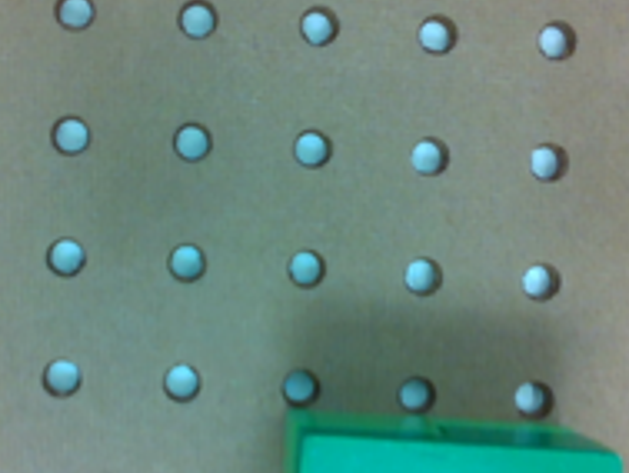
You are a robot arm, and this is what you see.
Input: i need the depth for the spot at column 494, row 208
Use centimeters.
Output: 22.1 centimeters
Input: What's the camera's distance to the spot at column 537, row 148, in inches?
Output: 8.8 inches
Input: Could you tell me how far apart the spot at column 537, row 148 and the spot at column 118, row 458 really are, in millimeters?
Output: 110 millimeters
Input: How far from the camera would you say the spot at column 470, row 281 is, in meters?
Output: 0.220 meters
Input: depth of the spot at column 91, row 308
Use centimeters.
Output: 21.0 centimeters
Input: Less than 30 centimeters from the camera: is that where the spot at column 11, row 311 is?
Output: yes
